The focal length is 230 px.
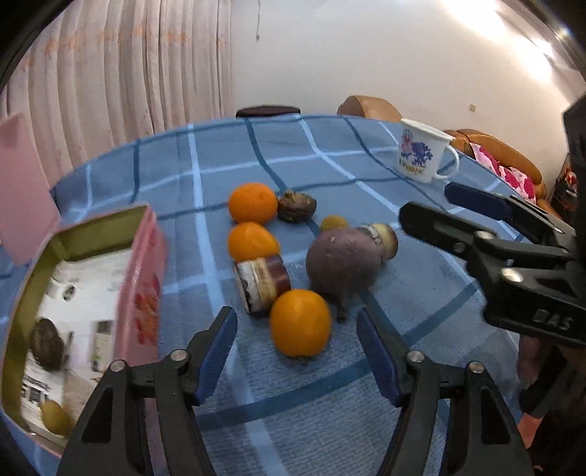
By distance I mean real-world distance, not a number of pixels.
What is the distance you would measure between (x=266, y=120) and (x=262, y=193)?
25.8 cm

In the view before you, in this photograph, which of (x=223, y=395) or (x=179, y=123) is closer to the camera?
(x=223, y=395)

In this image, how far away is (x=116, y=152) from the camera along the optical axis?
0.903ft

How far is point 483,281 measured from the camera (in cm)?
6.5

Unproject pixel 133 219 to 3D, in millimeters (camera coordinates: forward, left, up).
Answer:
(164, 146, 29)

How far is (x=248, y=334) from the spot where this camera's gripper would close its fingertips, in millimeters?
35

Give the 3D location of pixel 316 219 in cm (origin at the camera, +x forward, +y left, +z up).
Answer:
(23.1, -2.2, 3.4)

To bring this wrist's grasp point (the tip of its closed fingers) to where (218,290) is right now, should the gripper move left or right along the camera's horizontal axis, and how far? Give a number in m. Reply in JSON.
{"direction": "left", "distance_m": 0.057}

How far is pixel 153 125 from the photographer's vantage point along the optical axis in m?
1.06

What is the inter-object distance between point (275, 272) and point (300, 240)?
0.07 m

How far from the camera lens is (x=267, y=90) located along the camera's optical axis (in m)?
2.01

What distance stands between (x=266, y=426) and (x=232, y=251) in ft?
0.40

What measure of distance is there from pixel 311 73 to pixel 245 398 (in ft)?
8.73

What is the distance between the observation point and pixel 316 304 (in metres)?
0.12

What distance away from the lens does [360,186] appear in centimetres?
28.8

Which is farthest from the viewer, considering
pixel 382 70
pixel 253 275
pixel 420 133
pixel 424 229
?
pixel 382 70

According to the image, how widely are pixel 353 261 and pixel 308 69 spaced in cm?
259.0

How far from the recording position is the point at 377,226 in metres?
0.17

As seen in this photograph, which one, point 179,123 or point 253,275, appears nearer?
point 253,275

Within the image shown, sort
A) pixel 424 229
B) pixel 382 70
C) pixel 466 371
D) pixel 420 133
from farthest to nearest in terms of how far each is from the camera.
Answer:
pixel 382 70, pixel 420 133, pixel 424 229, pixel 466 371

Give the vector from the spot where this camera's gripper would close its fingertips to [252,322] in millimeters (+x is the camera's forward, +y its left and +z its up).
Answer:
(13, 28, -11)

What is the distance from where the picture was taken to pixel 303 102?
2100mm

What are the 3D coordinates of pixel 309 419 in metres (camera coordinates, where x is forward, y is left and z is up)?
(0.099, -0.008, -0.092)

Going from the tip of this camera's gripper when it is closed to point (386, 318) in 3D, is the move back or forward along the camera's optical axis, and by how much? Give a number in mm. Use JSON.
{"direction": "forward", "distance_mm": 19}

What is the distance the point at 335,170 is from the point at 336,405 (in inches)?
12.10

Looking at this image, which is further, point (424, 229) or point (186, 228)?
point (186, 228)

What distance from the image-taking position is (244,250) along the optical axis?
159mm
